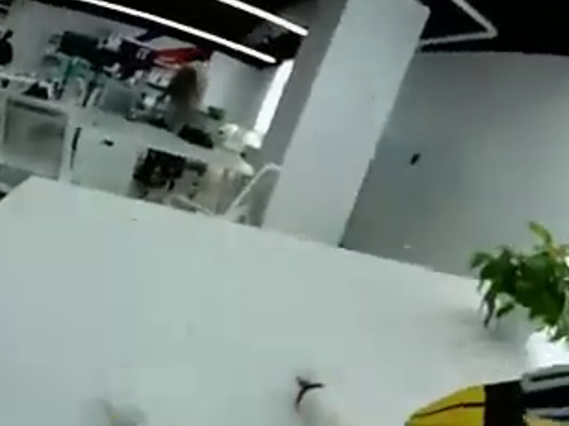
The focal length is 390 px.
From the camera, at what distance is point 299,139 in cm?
294.4

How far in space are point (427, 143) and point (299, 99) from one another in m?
1.34

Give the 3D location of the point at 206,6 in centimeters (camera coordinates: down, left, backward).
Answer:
(-292.0, 120.4, -496.8)

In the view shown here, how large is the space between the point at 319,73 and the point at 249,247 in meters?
2.15

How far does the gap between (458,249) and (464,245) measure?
62mm

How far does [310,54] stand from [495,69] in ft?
5.36

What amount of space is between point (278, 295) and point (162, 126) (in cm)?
326.2

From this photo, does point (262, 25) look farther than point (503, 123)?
Yes

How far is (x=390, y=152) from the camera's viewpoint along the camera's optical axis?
3.92m

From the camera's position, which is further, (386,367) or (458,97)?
(458,97)

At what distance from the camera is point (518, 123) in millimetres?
2648

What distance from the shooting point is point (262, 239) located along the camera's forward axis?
3.792 feet

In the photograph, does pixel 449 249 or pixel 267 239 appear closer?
pixel 267 239

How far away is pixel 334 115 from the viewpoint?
9.755ft

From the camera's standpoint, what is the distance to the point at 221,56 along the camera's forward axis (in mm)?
5326

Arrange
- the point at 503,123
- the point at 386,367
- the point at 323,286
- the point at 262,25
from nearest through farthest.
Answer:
the point at 386,367 → the point at 323,286 → the point at 503,123 → the point at 262,25

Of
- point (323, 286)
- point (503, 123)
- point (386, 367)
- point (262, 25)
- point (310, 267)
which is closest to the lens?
point (386, 367)

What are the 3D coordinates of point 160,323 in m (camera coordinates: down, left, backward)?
(0.158, 0.189, -0.548)

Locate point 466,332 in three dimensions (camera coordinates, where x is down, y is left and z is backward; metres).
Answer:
(0.316, -0.477, -0.927)

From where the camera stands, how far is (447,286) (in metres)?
1.39

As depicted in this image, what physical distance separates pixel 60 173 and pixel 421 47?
377.6cm

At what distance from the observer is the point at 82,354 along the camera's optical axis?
0.41 meters

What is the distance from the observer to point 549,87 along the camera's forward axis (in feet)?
7.98
